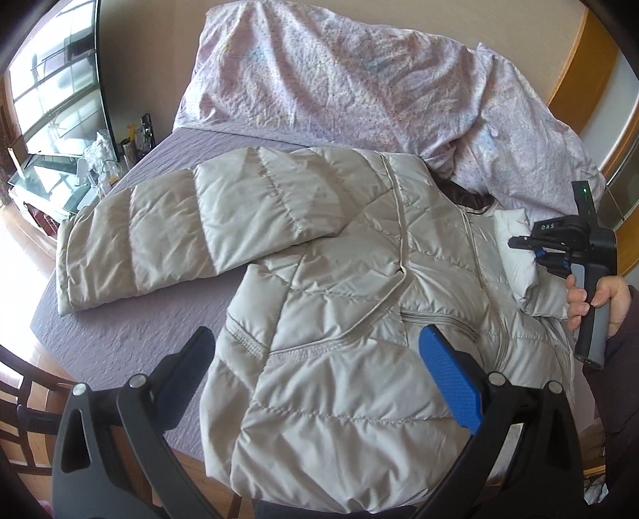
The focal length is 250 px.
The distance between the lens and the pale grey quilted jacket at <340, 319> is 20.2 centimetres.
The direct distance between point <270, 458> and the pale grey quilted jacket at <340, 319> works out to 12.8 centimetres.
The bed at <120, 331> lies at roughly 18.6 centimetres from the camera.
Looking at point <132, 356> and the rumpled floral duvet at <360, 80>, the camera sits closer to point <132, 356>.
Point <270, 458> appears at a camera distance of 13.3 centimetres.
